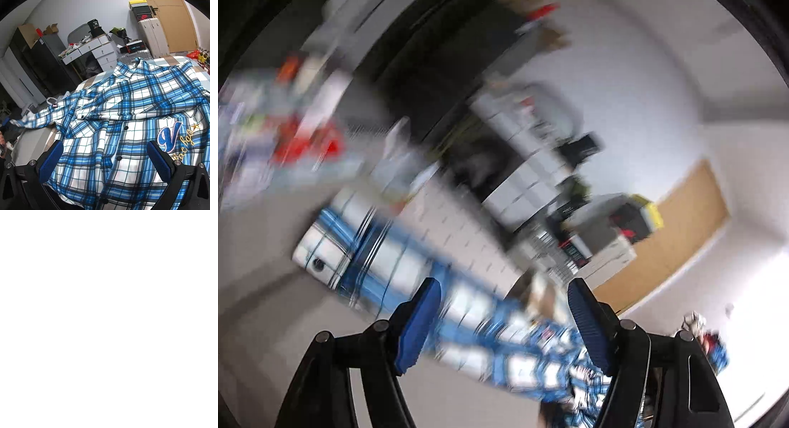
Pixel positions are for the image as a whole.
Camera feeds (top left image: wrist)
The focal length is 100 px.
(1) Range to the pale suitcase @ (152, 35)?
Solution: 0.97 metres
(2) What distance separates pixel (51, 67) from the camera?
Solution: 1.66 metres
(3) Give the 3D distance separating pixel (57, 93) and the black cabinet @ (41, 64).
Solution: 0.80 metres
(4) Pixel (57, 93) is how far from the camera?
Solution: 2.20 metres
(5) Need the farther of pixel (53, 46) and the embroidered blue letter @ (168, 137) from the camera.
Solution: Pixel (53, 46)
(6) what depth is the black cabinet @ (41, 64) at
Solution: 1.66 metres
